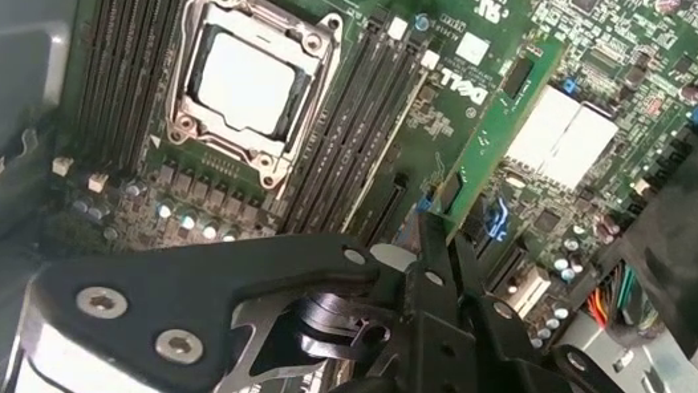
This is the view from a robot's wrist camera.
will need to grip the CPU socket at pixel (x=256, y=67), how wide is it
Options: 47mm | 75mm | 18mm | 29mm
75mm
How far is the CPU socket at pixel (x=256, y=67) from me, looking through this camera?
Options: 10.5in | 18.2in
10.5in
